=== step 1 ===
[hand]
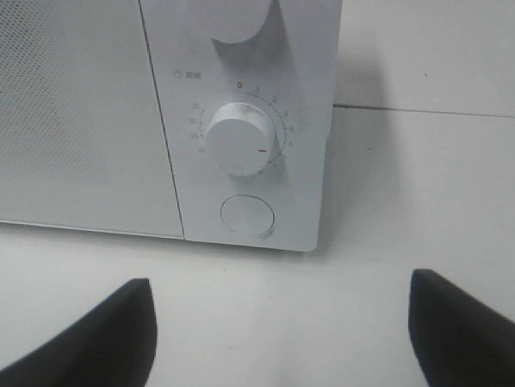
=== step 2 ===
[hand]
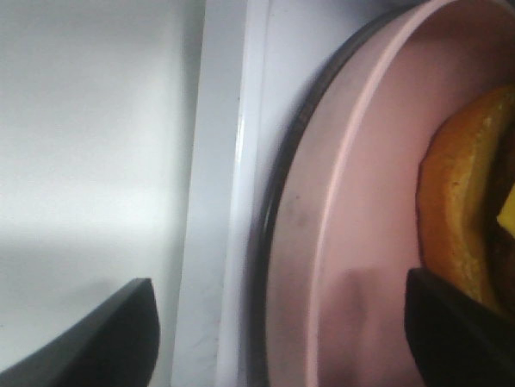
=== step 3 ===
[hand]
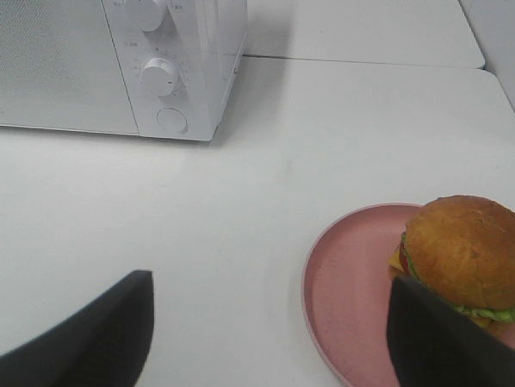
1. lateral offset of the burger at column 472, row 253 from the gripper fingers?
Roughly 136 mm to the right.
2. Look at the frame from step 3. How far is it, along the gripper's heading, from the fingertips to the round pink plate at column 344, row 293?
216 mm or so.
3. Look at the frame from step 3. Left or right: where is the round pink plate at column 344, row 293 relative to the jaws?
The answer is right.
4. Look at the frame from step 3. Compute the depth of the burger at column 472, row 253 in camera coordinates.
Depth: 293 mm.
